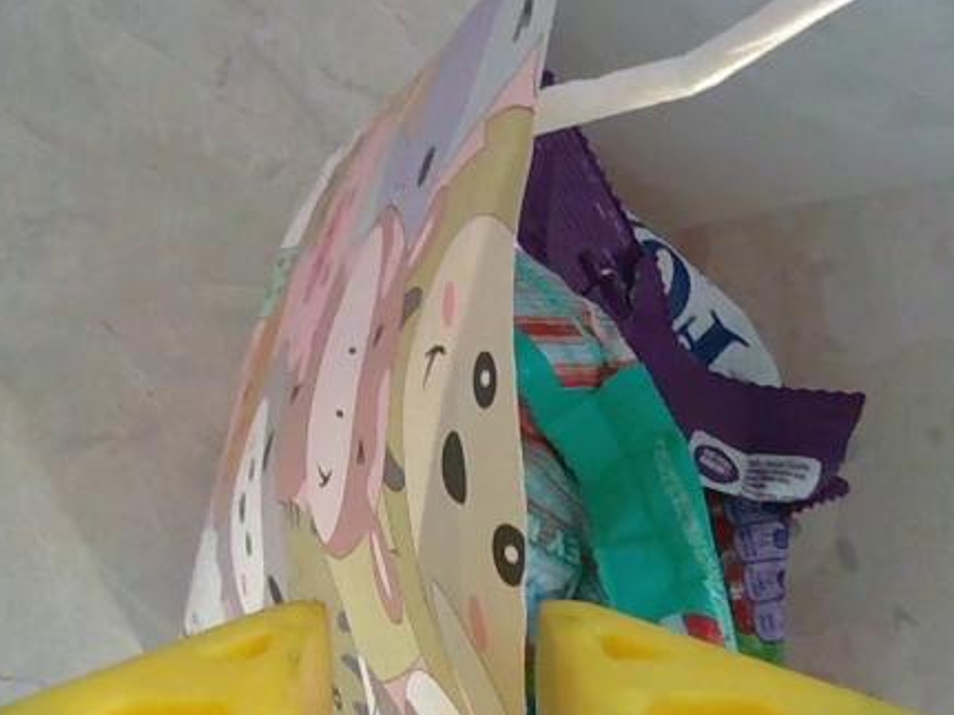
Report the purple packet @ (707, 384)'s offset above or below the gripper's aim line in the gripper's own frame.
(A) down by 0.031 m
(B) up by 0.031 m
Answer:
A
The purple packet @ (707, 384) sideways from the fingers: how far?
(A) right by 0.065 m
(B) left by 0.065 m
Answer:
A
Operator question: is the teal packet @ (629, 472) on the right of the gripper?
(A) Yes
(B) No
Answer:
A
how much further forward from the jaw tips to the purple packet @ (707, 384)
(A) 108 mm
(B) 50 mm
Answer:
A
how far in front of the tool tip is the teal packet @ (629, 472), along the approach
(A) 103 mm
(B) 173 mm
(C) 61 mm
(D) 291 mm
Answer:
C
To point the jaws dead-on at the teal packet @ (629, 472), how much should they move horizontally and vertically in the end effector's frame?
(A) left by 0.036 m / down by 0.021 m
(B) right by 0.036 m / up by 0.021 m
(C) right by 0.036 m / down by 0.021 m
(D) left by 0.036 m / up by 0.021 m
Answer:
C
